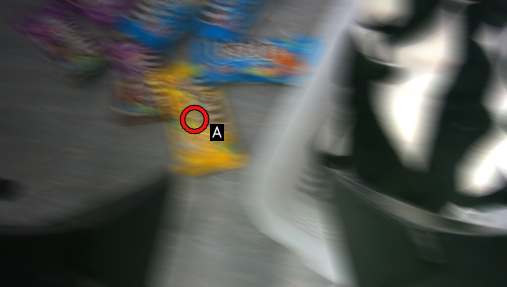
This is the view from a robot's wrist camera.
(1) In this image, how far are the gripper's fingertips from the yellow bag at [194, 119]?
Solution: 14.3cm
